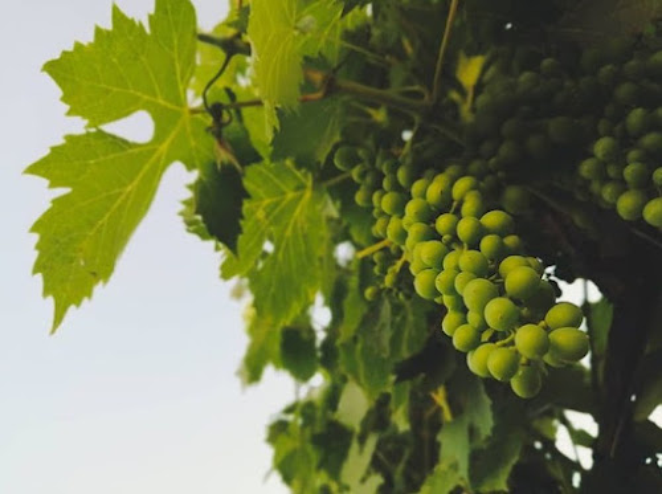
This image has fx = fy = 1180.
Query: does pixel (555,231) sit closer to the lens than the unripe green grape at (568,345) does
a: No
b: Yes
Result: a
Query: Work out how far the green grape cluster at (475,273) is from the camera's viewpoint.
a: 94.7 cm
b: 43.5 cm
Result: b
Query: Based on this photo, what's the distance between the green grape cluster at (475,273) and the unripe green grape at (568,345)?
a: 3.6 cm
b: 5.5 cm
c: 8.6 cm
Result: b
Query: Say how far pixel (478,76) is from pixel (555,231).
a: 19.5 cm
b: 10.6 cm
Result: b
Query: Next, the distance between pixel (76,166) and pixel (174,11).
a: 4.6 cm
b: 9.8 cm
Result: b
